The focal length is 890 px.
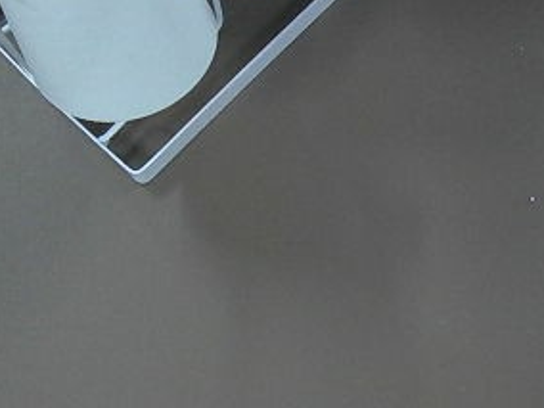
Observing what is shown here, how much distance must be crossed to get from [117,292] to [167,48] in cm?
12.6

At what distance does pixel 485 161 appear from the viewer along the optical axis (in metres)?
0.392

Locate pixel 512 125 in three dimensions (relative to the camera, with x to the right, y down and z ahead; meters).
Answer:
(0.107, -0.035, 0.395)

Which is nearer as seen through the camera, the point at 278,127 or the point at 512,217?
the point at 512,217

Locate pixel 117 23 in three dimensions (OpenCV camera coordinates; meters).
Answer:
(-0.050, -0.058, 0.304)

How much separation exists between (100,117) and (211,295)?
0.097 m

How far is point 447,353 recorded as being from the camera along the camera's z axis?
372 mm

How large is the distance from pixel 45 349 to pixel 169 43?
15.5 centimetres

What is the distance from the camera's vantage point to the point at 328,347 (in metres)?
0.379

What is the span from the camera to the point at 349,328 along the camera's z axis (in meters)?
0.380

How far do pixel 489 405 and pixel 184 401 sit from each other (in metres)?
0.130

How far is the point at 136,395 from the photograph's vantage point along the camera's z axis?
0.384 m

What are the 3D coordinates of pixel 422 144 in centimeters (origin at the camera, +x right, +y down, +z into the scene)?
(6.7, -2.7, 39.8)

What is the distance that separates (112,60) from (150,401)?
15.0 centimetres

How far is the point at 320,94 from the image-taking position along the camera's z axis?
410 mm

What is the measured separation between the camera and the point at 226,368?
0.382m

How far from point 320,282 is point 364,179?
50mm

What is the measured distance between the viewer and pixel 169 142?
0.407 m

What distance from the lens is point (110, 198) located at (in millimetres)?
410

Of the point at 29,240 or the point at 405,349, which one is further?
the point at 29,240

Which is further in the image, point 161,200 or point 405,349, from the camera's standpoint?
point 161,200
